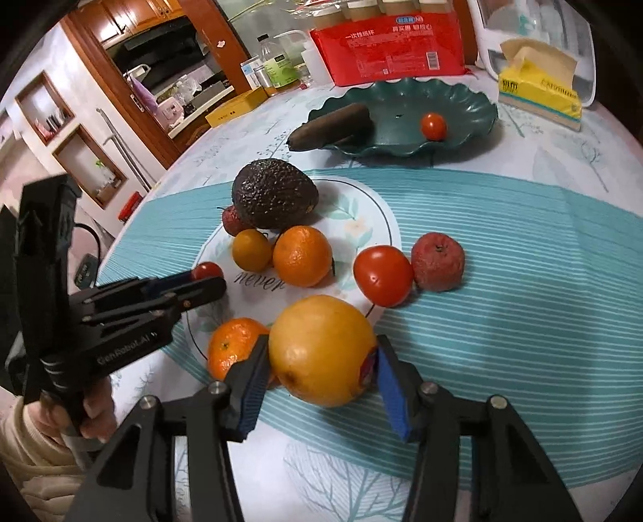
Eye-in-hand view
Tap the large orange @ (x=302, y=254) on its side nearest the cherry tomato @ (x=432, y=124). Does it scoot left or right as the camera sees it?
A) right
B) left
B) left

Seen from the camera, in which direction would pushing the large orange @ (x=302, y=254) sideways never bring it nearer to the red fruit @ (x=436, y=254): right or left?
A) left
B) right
A) left

